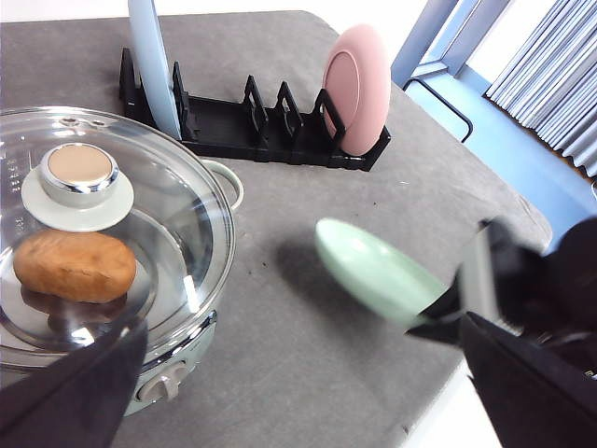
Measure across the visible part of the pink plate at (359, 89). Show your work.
Actual span ≈ 19.7 cm
Opposite edges: (356, 24), (356, 156)
Span in the image = 156 − 24 = 132 px
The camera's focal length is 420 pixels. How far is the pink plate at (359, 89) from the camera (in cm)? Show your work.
Depth = focal length × actual span ÷ span in the image = 420 × 19.7 ÷ 132 = 62.7 cm
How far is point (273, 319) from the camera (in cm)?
49.9
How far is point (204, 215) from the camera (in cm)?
40.4
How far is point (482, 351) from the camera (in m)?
0.11
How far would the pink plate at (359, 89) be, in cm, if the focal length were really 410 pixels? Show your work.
Depth = focal length × actual span ÷ span in the image = 410 × 19.7 ÷ 132 = 61.2 cm
